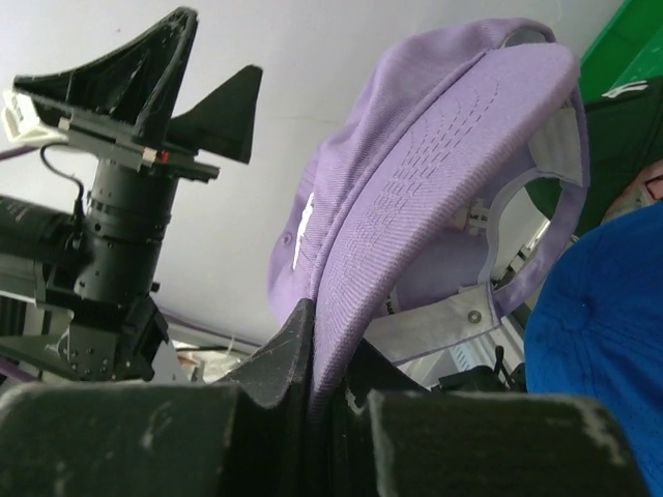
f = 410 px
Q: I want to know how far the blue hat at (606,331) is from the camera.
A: The blue hat at (606,331) appears at a camera distance of 191 millimeters.
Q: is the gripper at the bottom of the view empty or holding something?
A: holding something
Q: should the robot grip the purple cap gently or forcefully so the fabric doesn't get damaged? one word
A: gently
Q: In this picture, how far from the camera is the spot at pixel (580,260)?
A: The spot at pixel (580,260) has a depth from the camera of 226 millimeters.
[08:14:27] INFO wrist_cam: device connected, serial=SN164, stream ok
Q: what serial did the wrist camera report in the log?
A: it's SN164
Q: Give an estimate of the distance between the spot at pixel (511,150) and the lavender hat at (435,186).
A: The straight-line distance between the spot at pixel (511,150) and the lavender hat at (435,186) is 17 millimeters.
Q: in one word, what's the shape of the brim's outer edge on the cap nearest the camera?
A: curved
